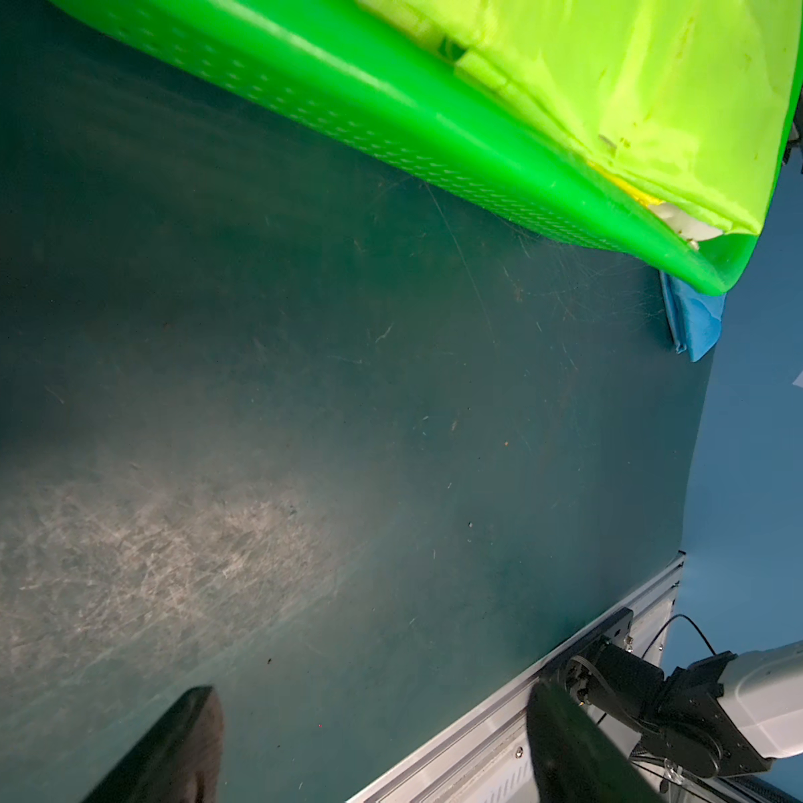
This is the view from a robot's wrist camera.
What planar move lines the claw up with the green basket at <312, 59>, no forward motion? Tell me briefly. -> 10 mm left and 101 mm up, then it's aligned.
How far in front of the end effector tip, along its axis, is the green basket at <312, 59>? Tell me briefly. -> I'd say 19 mm.
